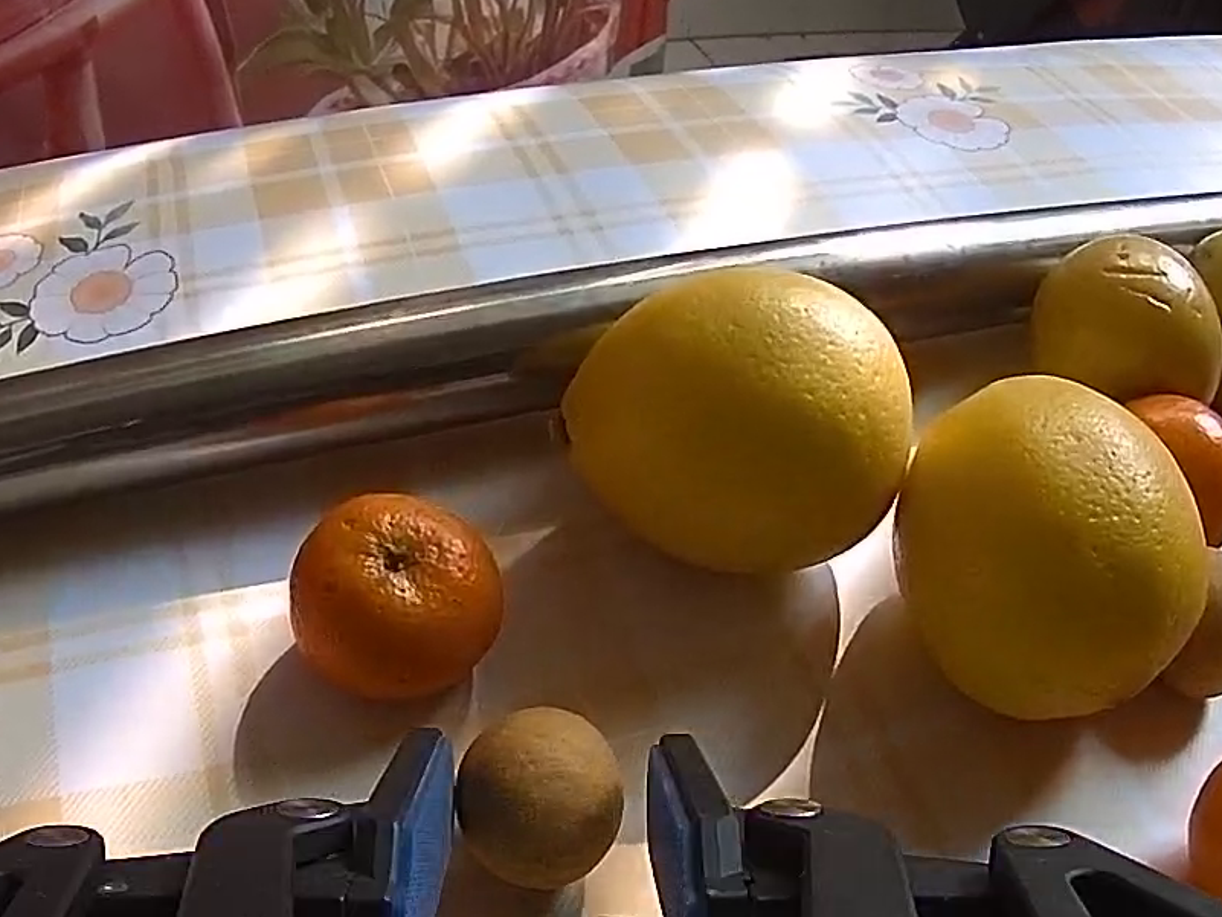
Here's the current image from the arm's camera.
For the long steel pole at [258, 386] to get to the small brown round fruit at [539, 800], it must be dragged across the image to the right.
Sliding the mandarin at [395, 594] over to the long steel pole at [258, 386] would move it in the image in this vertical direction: up.
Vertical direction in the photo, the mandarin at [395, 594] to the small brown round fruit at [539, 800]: down.
